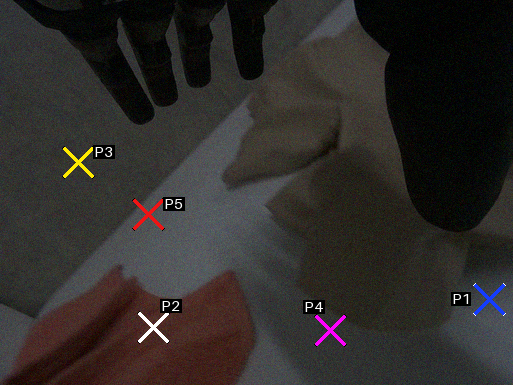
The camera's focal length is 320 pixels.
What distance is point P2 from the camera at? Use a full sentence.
The distance between the lens and point P2 is 11 inches.
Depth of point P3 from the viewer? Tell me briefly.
Measured from the camera, point P3 is 22 inches away.
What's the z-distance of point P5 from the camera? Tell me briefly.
Measured from the camera, point P5 is 22 inches away.
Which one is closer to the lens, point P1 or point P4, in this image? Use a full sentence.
In the comparison between point P1 and point P4, the closer to the camera is point P1.
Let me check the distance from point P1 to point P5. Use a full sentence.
The distance separating point P1 and point P5 is roughly 20 inches.
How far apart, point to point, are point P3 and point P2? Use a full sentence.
The distance from point P3 to point P2 is 16 inches.
